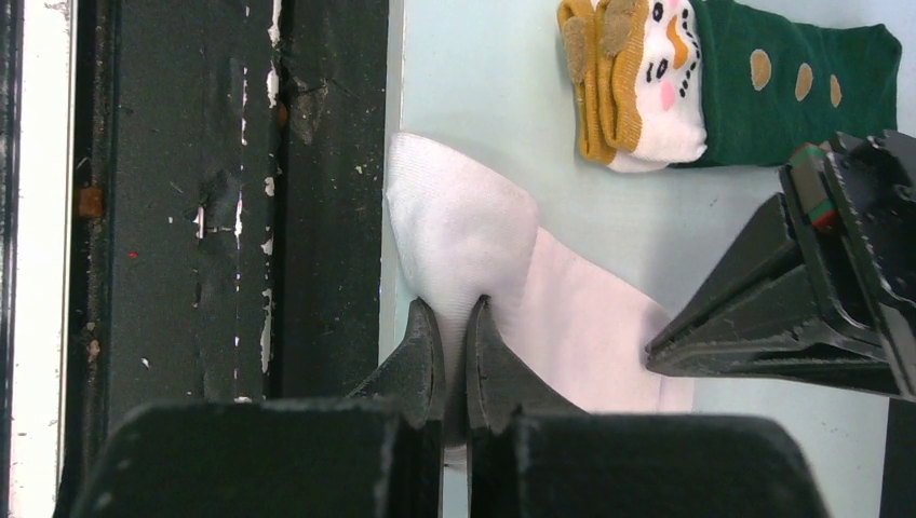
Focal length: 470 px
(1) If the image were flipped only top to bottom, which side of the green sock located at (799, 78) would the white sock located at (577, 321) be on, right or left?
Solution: Left.
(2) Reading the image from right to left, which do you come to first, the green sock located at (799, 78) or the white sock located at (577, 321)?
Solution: The green sock.
